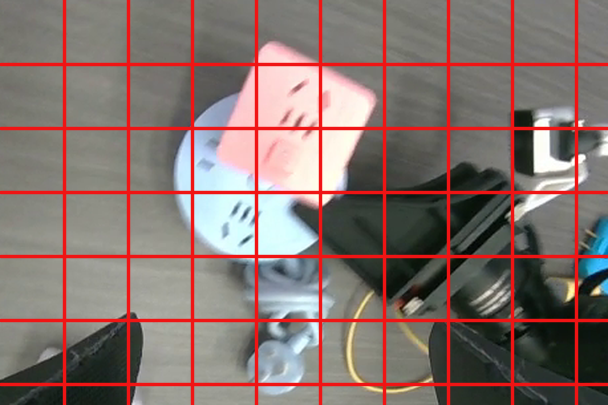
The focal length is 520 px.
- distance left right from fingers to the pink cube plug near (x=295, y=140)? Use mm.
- 1 millimetre right.
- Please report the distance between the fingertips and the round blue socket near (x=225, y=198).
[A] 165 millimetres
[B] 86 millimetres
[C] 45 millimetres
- [A] 165 millimetres
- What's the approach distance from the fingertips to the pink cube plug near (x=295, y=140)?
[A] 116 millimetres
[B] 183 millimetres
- [A] 116 millimetres
